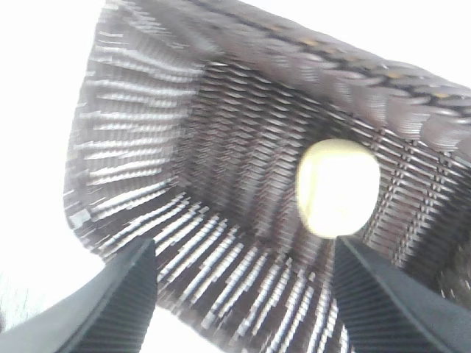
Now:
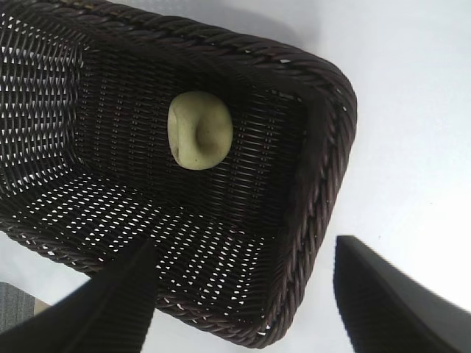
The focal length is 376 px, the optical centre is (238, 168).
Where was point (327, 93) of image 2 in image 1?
out of view
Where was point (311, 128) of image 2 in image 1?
out of view
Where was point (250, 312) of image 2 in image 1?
out of view
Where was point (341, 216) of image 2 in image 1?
out of view
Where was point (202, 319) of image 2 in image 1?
out of view
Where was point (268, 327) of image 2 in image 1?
out of view
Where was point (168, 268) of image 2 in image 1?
out of view
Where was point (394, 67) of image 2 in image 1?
out of view
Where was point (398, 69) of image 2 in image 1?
out of view
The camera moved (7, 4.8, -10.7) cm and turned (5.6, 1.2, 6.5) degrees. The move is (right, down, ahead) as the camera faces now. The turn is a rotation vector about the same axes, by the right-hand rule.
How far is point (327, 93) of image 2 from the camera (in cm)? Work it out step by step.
Same point in image 1: out of view, so can't triangulate
Estimated depth ~ 20.1 cm
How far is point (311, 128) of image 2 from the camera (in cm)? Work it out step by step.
Same point in image 1: out of view, so can't triangulate
Estimated depth ~ 28.1 cm
